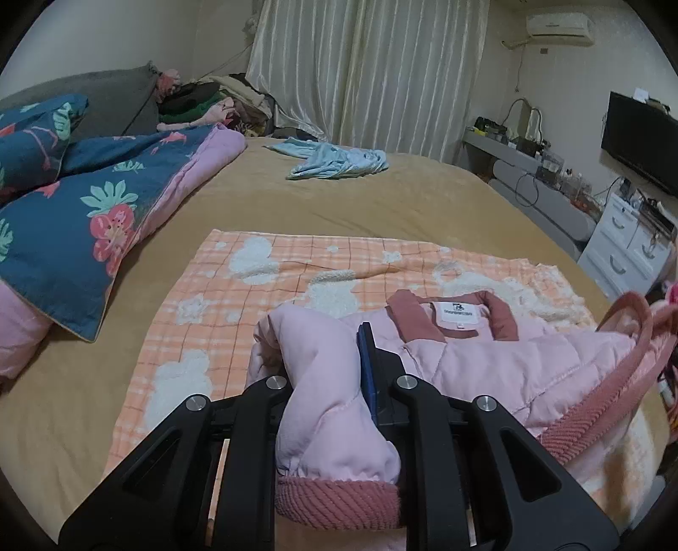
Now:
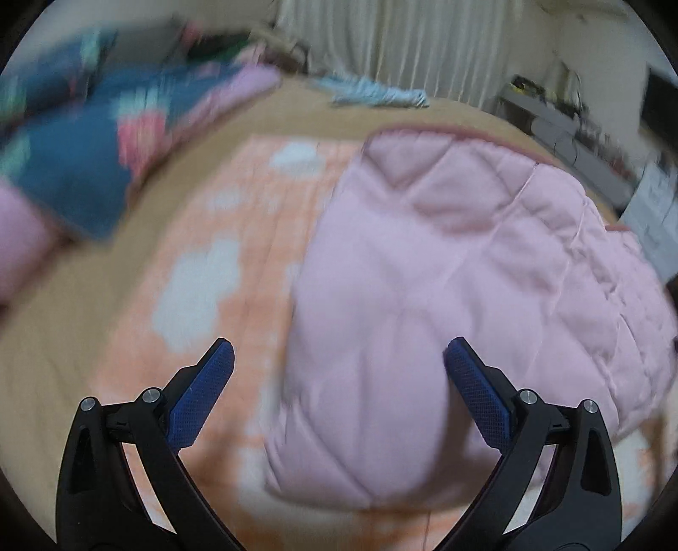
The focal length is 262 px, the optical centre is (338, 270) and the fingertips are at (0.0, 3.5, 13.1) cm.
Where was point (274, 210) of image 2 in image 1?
[234, 322]
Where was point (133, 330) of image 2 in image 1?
[133, 430]
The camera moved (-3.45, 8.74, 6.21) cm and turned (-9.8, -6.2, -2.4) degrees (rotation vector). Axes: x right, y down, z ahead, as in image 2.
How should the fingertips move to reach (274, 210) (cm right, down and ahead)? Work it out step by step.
Match in image 1: (234, 322)
Lens distortion: too large to triangulate
Depth by eye: about 33.3 cm
Right of the camera: about -8.4 cm
Down from the camera: about -7.8 cm
From the fingertips = (right, down, depth) - fingertips = (-8.4, -7.8, 33.3) - (0.0, 3.5, 13.1) = (-8.4, -11.3, 20.2) cm
Between the fingers? no
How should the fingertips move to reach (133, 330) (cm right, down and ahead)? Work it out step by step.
Match in image 1: (133, 430)
Lens distortion: too large to triangulate
Depth by eye: about 20.0 cm
Right of the camera: about -20.8 cm
Down from the camera: about 6.1 cm
From the fingertips = (right, down, depth) - fingertips = (-20.8, 6.1, 20.0) - (0.0, 3.5, 13.1) = (-20.8, 2.6, 6.9) cm
Between the fingers? no
